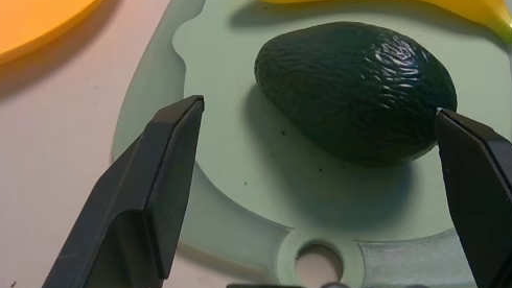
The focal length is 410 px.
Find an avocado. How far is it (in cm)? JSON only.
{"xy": [362, 89], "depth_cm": 14.3}
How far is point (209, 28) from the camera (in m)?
0.235
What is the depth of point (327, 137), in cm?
15.7
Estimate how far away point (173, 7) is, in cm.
24.8
